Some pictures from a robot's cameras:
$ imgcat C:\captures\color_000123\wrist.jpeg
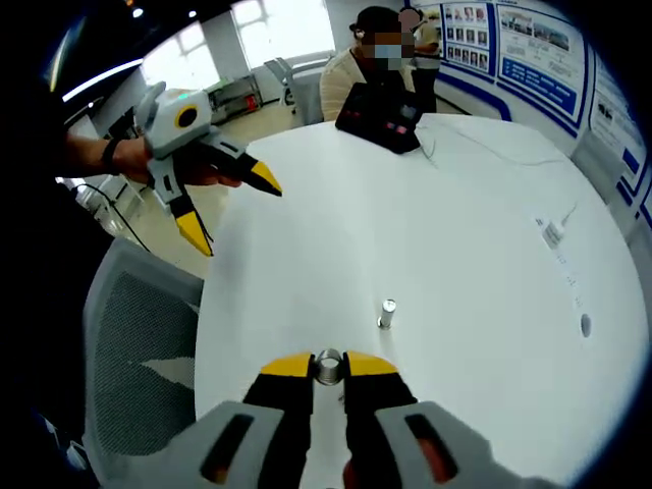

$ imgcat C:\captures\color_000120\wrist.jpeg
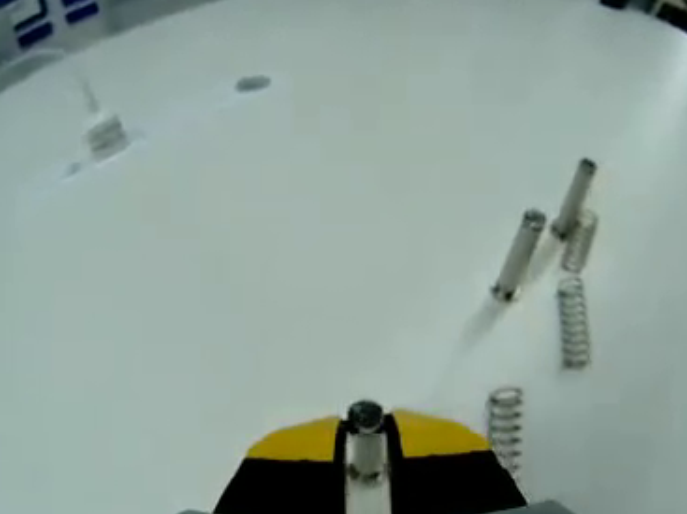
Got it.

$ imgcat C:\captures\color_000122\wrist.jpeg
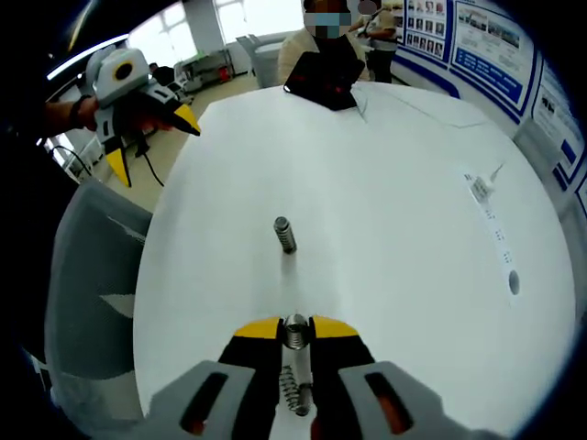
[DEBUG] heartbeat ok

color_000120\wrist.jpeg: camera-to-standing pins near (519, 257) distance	18 centimetres.
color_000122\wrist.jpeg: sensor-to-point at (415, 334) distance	15 centimetres.
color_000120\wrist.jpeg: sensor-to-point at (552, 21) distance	64 centimetres.
